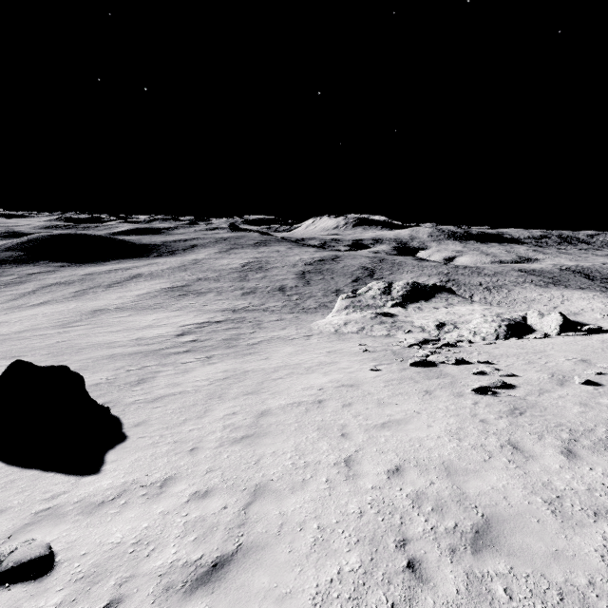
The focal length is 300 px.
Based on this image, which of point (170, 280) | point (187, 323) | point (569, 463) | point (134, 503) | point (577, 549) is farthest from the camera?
point (170, 280)

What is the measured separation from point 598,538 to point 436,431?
151 inches

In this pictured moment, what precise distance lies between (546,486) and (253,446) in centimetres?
649

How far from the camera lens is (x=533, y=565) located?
14.0 ft

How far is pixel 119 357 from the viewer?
2061cm

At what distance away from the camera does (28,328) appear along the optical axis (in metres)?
35.2

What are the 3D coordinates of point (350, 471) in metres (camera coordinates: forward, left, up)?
(6.74, -1.02, -3.72)

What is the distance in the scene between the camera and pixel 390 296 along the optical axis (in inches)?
1780

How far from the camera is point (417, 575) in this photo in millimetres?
4188

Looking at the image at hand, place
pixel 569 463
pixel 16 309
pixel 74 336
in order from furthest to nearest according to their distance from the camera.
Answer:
1. pixel 16 309
2. pixel 74 336
3. pixel 569 463

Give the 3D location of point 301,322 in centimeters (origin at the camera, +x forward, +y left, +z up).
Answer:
(3734, 29, -228)

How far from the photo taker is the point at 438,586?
4016 mm

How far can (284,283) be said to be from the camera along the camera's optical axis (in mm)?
68750

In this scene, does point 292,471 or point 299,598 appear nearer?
point 299,598

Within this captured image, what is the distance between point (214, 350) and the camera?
73.4ft

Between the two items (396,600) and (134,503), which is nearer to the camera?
(396,600)

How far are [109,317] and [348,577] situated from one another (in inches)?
1724

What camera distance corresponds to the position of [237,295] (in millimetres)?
56812

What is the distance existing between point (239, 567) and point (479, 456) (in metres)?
5.64

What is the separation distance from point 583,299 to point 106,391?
212 feet

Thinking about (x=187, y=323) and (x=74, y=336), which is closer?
(x=74, y=336)

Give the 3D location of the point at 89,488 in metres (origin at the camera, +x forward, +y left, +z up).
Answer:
(6.70, 4.72, -4.07)

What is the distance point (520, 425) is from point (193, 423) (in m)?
9.79
